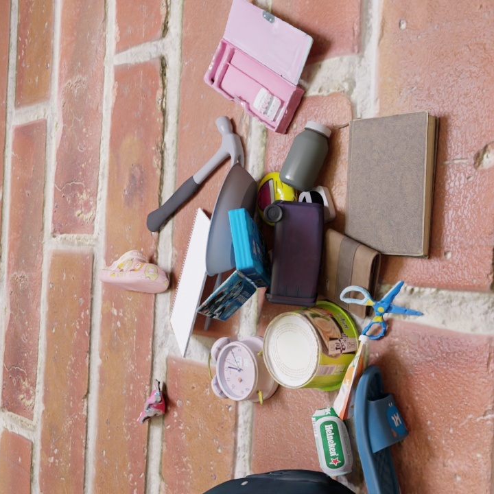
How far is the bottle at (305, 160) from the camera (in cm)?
103.5
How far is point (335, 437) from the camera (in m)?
0.968
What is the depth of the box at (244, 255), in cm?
101.0
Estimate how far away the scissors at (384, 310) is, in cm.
94.5
